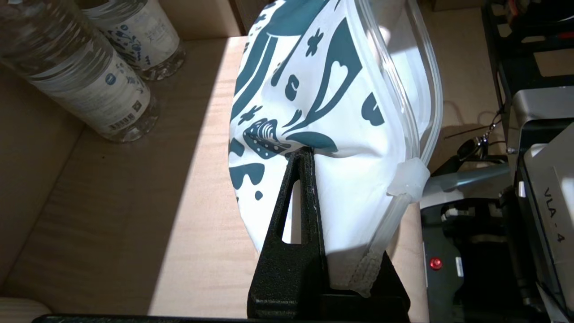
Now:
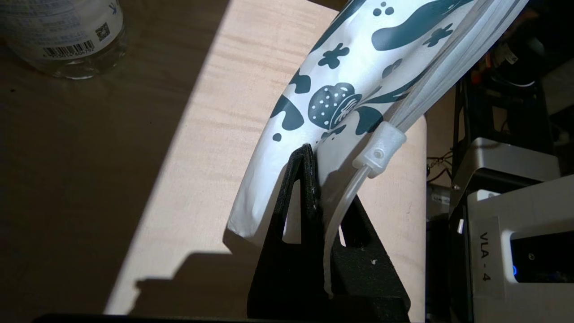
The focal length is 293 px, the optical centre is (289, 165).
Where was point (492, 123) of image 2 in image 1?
[537, 70]
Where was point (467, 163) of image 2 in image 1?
[514, 121]
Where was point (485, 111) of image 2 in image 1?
[524, 61]
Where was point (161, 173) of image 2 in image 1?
[185, 186]
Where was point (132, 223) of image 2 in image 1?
[170, 221]
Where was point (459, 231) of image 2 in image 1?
[522, 195]
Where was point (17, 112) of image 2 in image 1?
[106, 169]
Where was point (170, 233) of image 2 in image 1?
[193, 224]
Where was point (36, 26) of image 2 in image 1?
[100, 115]
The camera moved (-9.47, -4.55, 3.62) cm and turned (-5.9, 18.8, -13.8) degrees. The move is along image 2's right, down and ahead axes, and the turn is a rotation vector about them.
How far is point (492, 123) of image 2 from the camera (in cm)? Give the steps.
In image 1: (537, 70)
Lens distortion: small
Corrected for the turn = (537, 70) rotated by (5.9, -18.8, 13.8) degrees = (424, 100)
Parallax in x = 424 - 492 = -68 px
Pixels from centre = 424 - 289 = 135 px
Depth = (focal length * move right - pixels from centre * move ahead) / parallax = (293 * (-9.47) - 135 * 3.62) / (-68) = (-2774.71 - 488.7) / (-68) = -3263.41 / (-68) = 48.0 cm
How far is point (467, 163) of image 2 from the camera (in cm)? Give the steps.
In image 1: (514, 121)
Lens distortion: small
Corrected for the turn = (514, 121) rotated by (5.9, -18.8, 13.8) degrees = (397, 136)
Parallax in x = 397 - 467 = -70 px
Pixels from centre = 397 - 289 = 108 px
Depth = (focal length * move right - pixels from centre * move ahead) / parallax = (293 * (-9.47) - 108 * 3.62) / (-70) = (-2774.71 - 390.96) / (-70) = -3165.67 / (-70) = 45.2 cm
